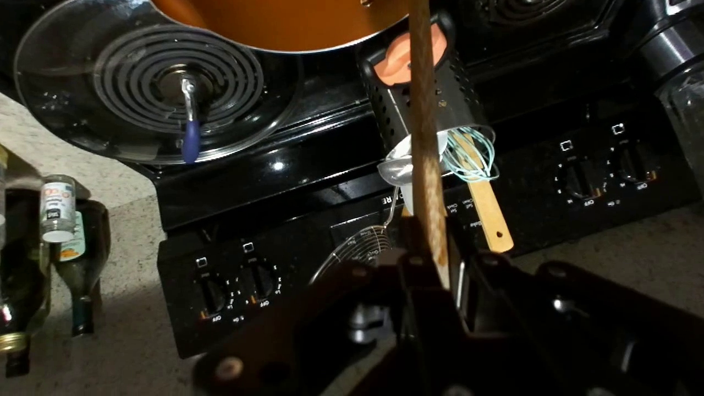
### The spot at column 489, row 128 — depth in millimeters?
About 423 millimetres from the camera.

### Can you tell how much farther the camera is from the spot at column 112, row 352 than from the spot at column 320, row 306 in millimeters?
Around 597 millimetres deeper.

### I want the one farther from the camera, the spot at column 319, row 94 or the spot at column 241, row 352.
Farther: the spot at column 319, row 94

